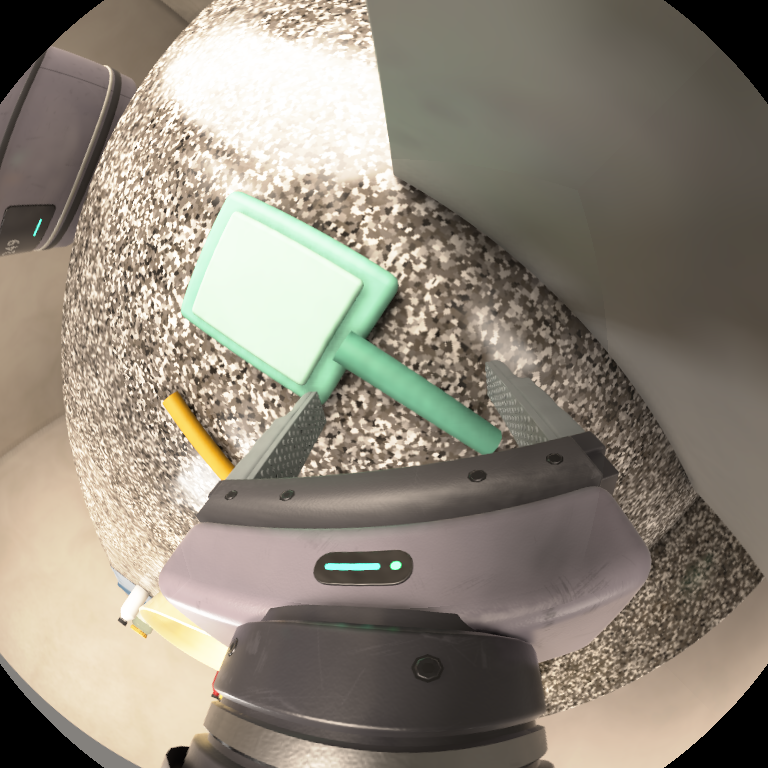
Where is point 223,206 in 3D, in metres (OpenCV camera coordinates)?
(-0.110, -0.121, 0.148)

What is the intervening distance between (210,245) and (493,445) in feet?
0.777

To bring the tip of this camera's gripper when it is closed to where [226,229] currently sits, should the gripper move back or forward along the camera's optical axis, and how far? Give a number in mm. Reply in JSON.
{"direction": "back", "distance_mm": 37}

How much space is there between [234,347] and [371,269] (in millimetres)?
109

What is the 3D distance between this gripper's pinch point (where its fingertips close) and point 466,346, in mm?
54

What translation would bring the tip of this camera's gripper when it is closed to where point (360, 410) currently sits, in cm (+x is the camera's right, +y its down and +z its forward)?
(-2.9, 1.3, 2.5)

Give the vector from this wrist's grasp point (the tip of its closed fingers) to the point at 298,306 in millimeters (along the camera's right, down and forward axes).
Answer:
(-64, -53, -21)

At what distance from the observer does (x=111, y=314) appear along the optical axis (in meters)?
0.196

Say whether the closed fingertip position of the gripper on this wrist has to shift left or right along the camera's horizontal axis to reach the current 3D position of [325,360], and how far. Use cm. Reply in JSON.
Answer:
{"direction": "left", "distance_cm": 5.0}

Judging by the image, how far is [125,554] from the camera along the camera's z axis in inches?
16.40

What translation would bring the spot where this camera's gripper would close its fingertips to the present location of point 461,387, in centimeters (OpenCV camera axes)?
(4.3, -0.4, 1.3)

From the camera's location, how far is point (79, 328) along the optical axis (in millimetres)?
205

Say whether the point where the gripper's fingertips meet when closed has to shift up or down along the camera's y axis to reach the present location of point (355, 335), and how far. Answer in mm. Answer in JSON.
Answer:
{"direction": "up", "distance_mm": 35}

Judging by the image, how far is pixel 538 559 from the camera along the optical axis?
3.8 centimetres

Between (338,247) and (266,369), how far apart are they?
0.095m

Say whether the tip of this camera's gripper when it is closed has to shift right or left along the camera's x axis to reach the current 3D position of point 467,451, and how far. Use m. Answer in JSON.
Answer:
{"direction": "right", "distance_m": 0.054}

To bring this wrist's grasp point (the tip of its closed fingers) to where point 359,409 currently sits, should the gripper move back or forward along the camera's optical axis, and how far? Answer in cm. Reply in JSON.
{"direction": "forward", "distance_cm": 2.5}

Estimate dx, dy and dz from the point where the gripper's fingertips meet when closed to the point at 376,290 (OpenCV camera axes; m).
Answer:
(-0.016, -0.062, -0.021)

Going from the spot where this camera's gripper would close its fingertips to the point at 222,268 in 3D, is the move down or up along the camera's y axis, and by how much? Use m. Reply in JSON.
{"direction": "up", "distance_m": 0.082}

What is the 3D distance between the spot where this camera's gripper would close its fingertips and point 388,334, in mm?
40
